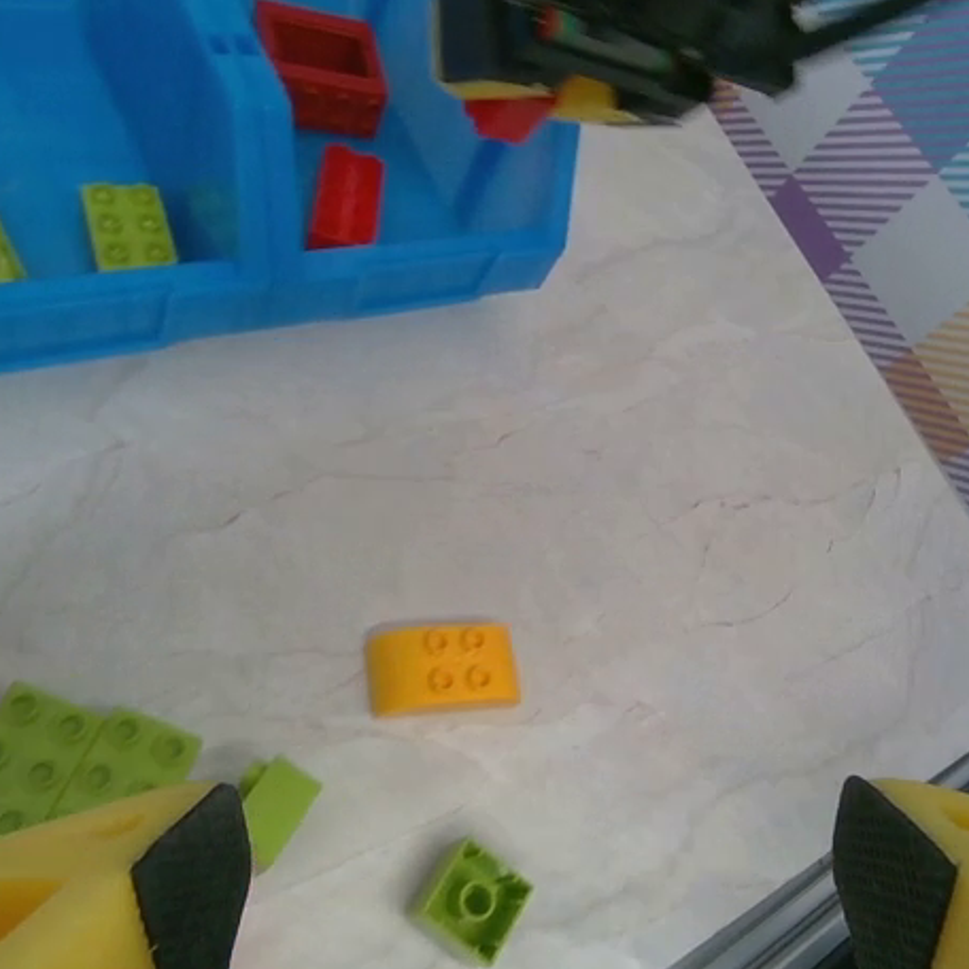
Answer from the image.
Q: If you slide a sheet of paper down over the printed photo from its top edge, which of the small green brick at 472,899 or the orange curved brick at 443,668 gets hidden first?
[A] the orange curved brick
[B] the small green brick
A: [A]
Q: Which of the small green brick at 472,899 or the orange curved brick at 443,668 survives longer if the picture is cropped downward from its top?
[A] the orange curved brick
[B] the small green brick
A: [B]
